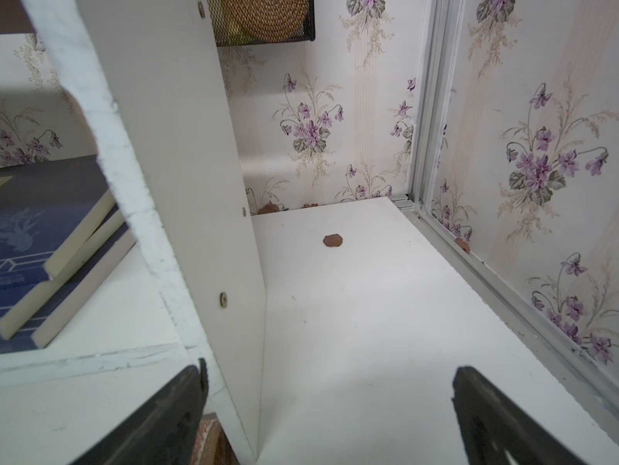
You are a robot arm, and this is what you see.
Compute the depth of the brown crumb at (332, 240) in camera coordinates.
That's 40.0 centimeters.
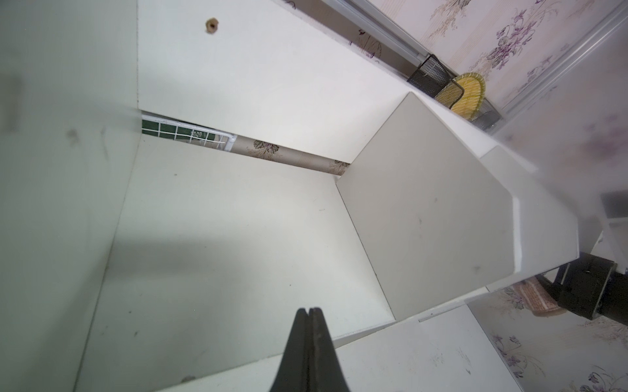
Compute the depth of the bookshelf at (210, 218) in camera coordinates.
That's 14.9 centimeters.
